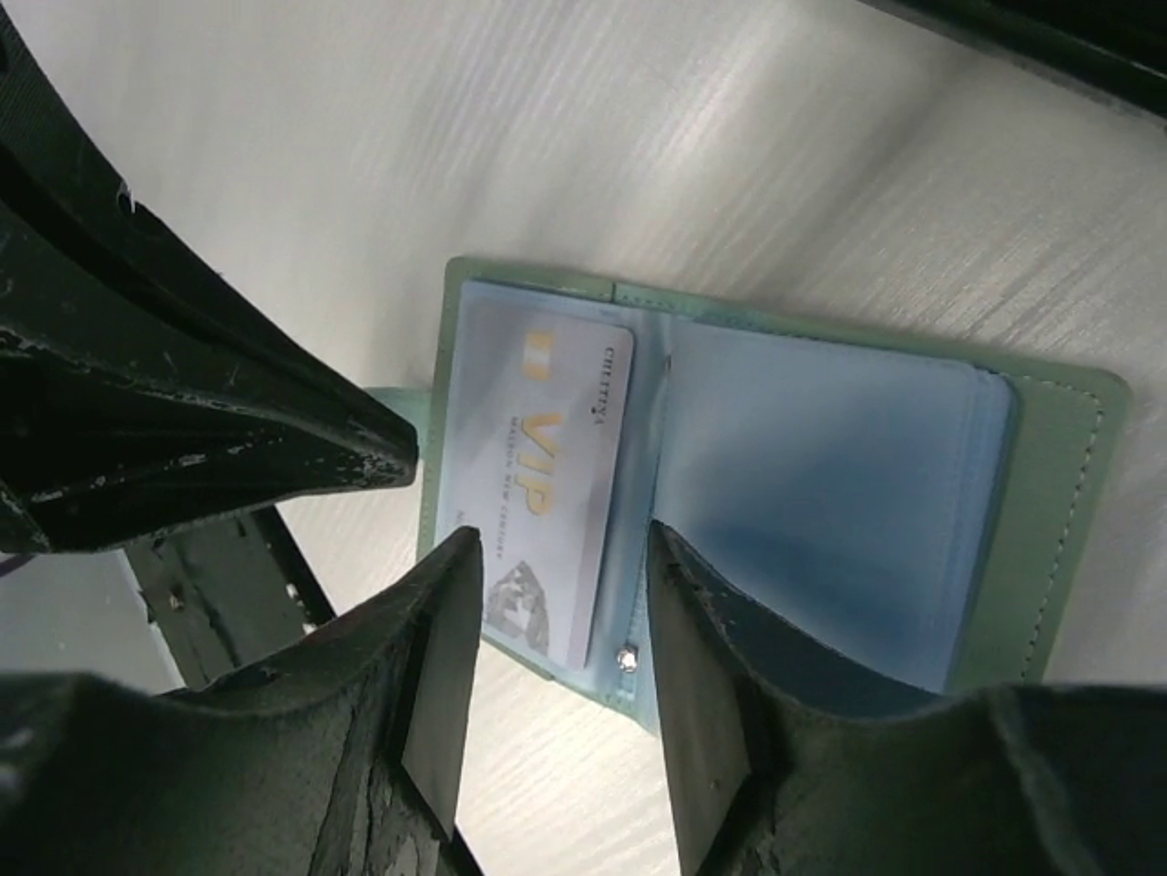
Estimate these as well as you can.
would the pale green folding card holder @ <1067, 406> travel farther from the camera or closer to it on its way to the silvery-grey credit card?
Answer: Farther
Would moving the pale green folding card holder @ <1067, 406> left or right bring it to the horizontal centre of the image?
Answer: Left
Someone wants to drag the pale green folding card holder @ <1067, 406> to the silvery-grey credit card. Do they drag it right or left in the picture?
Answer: Left
